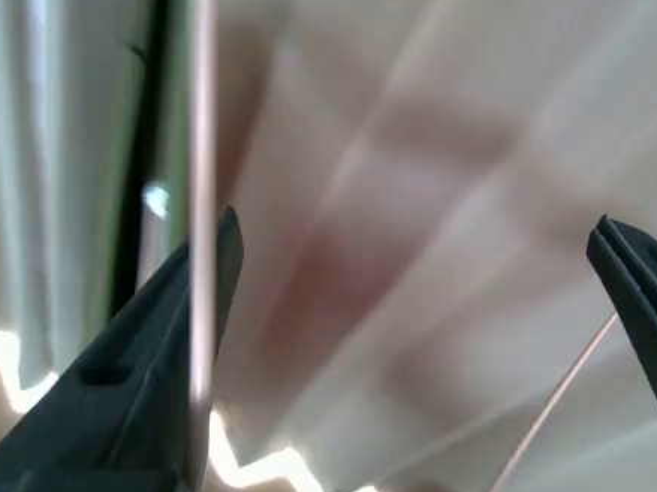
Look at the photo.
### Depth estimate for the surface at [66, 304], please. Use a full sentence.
In camera coordinates, the surface at [66, 304] has a depth of 73.5cm.

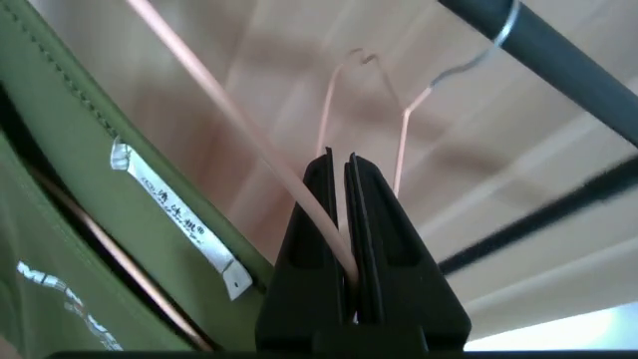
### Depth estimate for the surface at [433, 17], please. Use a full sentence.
In camera coordinates, the surface at [433, 17] has a depth of 41.4cm.

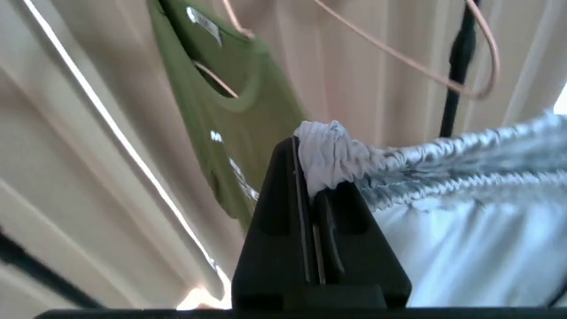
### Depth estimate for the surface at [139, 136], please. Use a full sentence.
In camera coordinates, the surface at [139, 136] has a depth of 59.2cm.

